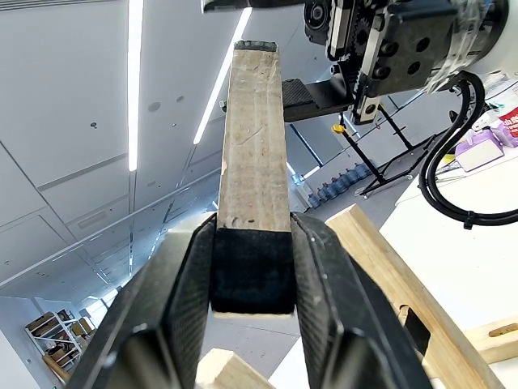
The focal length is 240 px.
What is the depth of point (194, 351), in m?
0.068
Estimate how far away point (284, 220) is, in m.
0.090
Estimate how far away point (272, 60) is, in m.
0.141
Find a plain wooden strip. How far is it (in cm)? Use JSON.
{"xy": [254, 184], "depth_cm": 10.0}
